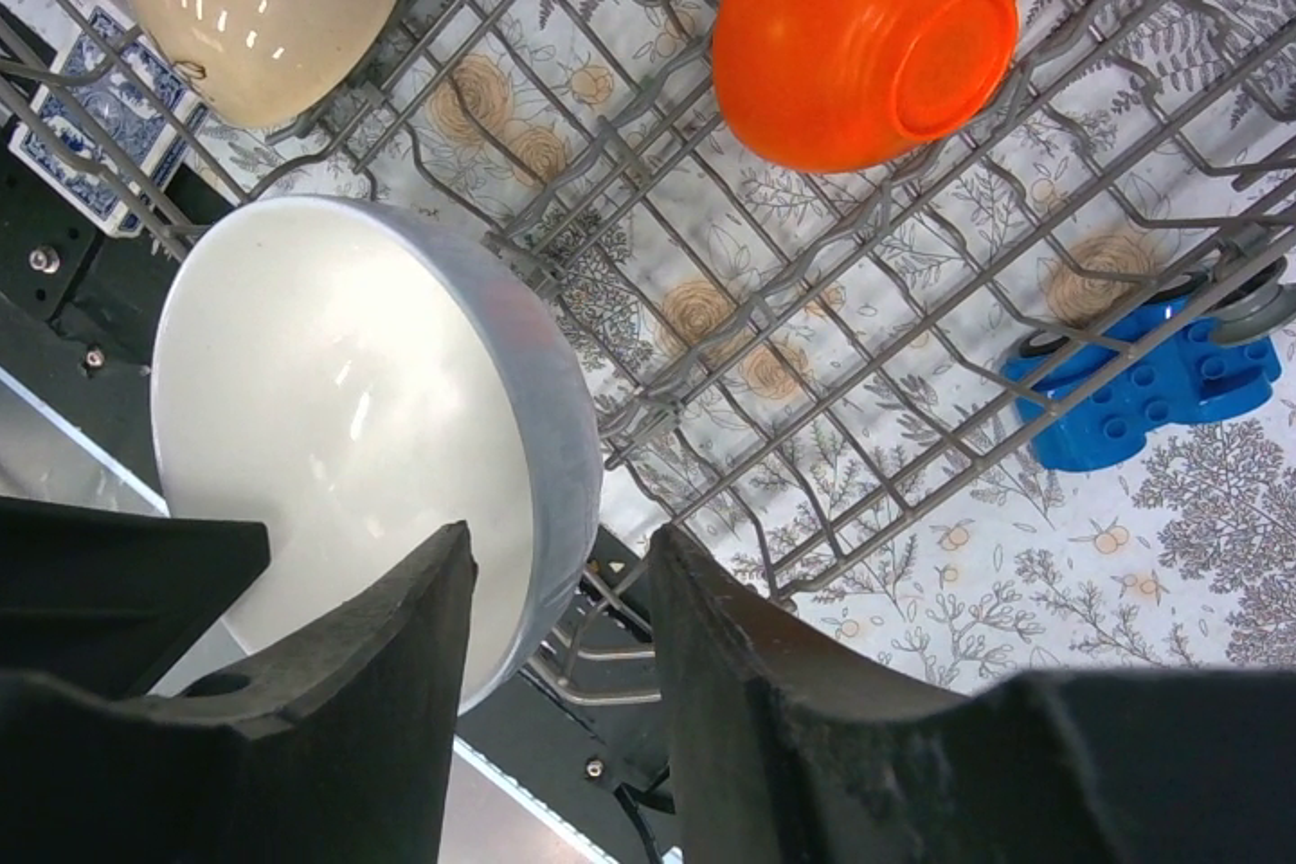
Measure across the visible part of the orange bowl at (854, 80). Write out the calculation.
Real size ≈ 9.2 cm
Opposite edges: (717, 86), (996, 86)
Size in the image = 996 - 717 = 279 px
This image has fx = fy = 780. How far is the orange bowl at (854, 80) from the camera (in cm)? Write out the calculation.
Depth = focal length · real size / size in the image = 780 · 9.2 / 279 = 25.7 cm
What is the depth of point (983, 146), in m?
0.315
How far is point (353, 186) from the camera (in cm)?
37.4
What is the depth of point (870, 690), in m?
0.069
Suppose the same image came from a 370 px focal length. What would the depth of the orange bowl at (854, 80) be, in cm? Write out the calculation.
Depth = focal length · real size / size in the image = 370 · 9.2 / 279 = 12.2 cm
